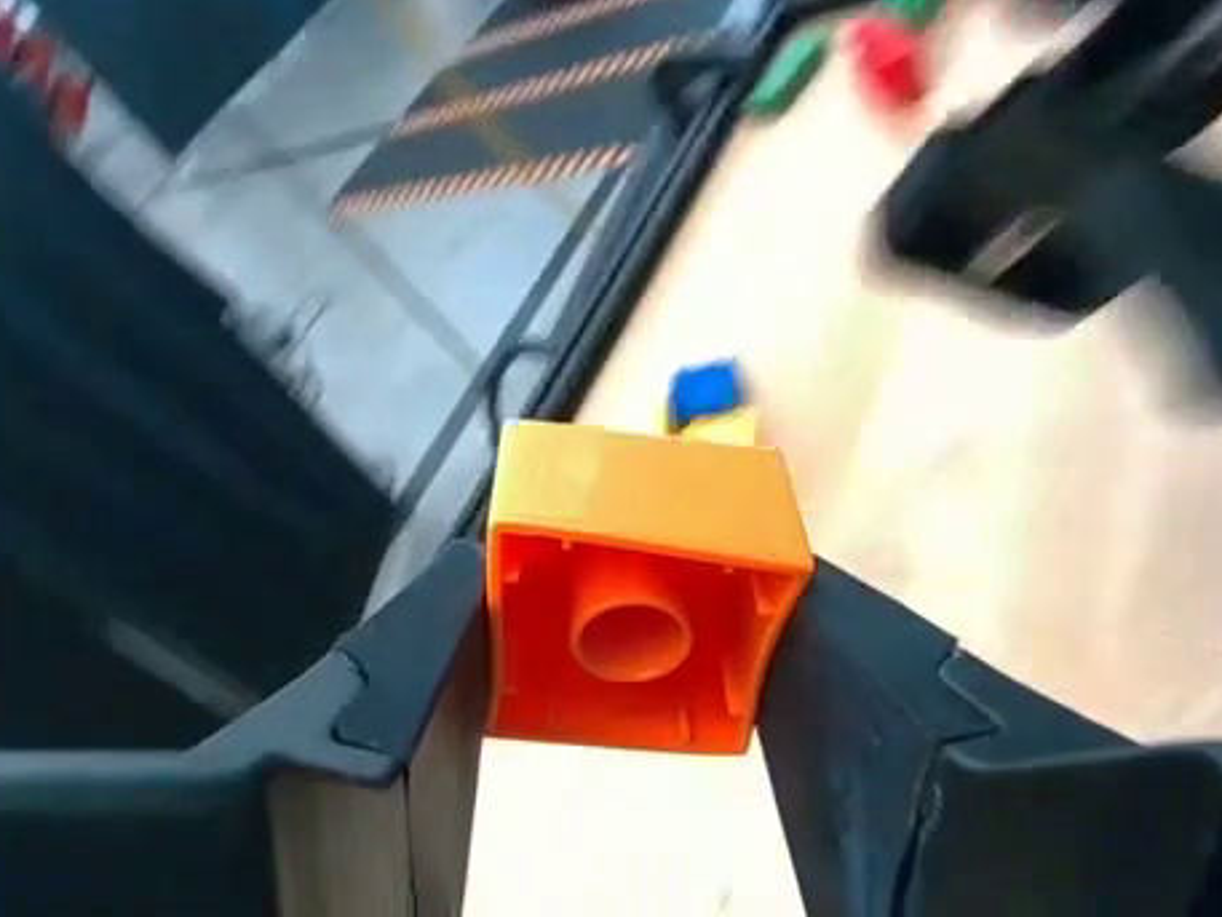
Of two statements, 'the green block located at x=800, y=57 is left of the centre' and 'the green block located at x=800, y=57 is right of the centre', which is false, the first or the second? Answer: The first
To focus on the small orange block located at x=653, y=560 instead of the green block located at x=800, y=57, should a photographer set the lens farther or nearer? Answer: Nearer
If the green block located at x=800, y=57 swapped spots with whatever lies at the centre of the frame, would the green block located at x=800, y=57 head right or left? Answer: Left
